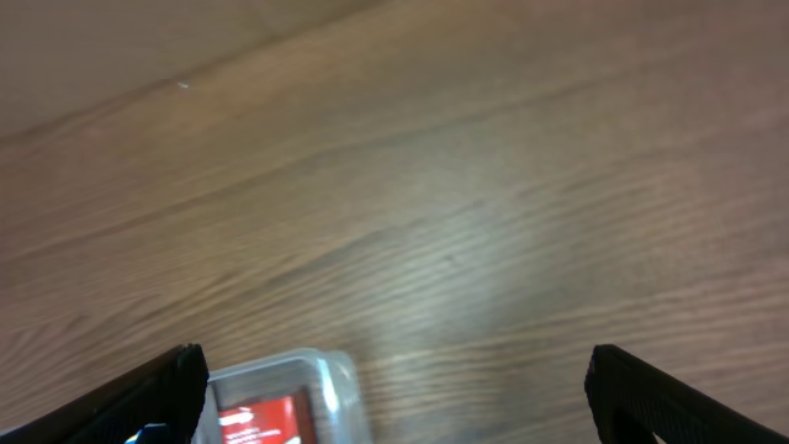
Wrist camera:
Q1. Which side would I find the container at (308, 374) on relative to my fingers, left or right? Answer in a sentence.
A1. The container lies to the gripper's left.

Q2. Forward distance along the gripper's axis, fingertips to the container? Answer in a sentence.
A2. The along-axis distance from the fingertips to the container works out to 21.2 cm.

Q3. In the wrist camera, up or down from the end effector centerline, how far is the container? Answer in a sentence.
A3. The TCP, moving up or down in the tool frame to center on the container, needs to go 22.0 cm down.

